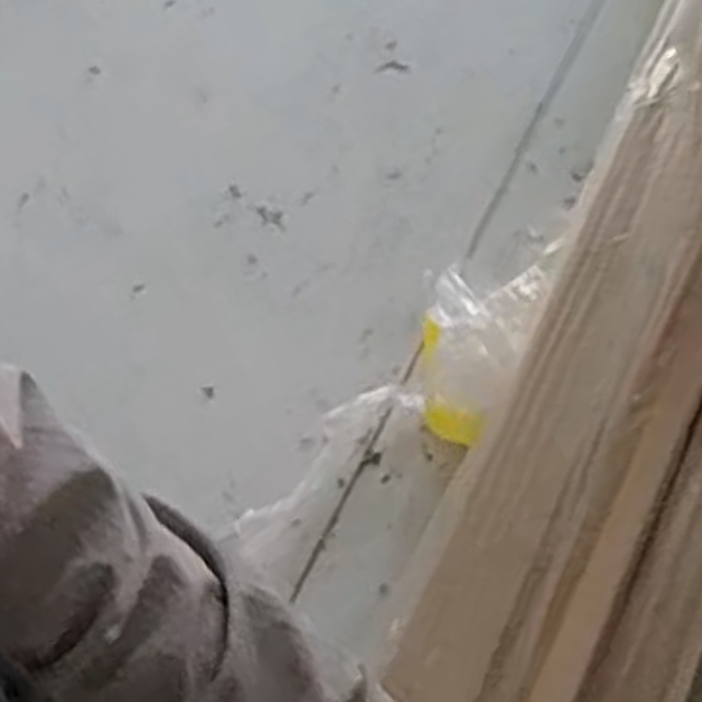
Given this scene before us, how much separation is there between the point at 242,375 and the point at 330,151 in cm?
16.5

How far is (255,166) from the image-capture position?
0.736 metres

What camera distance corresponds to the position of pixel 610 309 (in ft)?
1.834

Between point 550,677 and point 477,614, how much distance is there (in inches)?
1.73

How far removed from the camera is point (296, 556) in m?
0.613

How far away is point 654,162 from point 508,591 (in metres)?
0.239

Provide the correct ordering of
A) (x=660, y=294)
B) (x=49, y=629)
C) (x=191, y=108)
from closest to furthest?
(x=49, y=629), (x=660, y=294), (x=191, y=108)

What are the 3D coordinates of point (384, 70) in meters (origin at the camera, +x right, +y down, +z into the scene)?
(0.023, -0.187, 0.760)

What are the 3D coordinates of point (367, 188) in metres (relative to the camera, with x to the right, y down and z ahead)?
(0.011, -0.103, 0.723)

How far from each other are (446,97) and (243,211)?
0.504 feet

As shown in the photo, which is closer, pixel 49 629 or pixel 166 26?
pixel 49 629

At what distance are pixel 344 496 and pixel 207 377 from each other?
113 mm

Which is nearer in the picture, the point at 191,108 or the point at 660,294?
the point at 660,294

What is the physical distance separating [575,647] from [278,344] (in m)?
0.261

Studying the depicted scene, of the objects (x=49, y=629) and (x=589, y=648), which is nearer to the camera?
(x=49, y=629)

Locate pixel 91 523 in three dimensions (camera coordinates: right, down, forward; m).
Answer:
(-0.082, 0.055, 0.366)

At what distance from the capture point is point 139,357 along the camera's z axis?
0.681 m

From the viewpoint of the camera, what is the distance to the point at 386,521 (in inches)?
24.43

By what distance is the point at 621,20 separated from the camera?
74.6 centimetres

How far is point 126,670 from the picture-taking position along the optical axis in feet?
1.244

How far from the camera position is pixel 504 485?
1.736 ft

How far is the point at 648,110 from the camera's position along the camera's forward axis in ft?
1.981

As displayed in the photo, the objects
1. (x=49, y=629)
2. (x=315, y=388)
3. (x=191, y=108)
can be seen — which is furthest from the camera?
(x=191, y=108)
